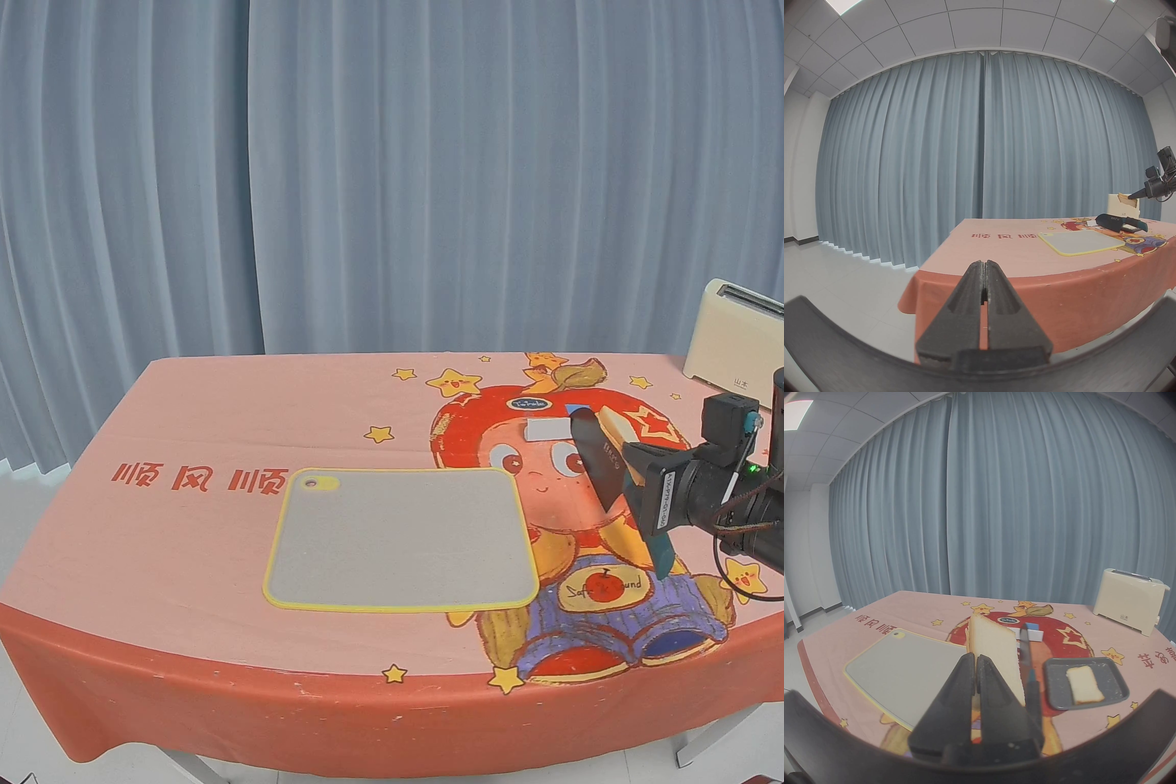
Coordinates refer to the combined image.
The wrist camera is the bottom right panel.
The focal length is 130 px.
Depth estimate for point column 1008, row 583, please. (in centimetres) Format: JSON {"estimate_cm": 103.5}
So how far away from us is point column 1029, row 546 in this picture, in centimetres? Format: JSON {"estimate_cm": 90.0}
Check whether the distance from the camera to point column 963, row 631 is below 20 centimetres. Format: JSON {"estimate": false}
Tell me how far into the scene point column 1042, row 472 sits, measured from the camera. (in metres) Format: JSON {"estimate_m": 0.708}
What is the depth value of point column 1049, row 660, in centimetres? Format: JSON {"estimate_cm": 22.5}
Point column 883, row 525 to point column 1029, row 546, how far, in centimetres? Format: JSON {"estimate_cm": 153.5}
